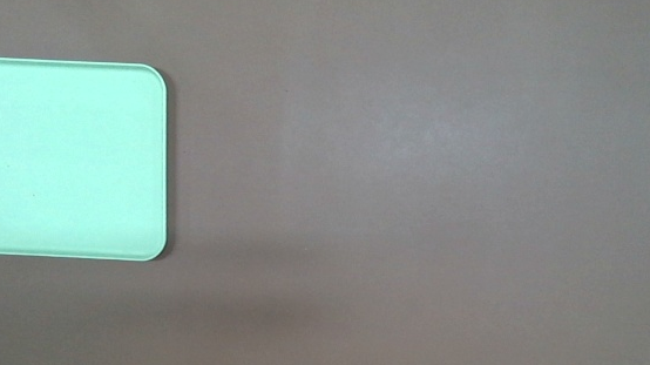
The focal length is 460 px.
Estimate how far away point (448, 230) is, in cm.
62.7
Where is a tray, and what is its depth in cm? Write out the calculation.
Location: (62, 137)
Endpoints: (61, 61), (61, 256)
Apparent size = 256 − 61 = 195 px
Physical size ≈ 26.8 cm
Distance = focal length × physical size / apparent size = 460 × 26.8 / 195 = 63.2 cm
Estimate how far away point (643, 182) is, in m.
0.612
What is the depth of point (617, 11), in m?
0.585
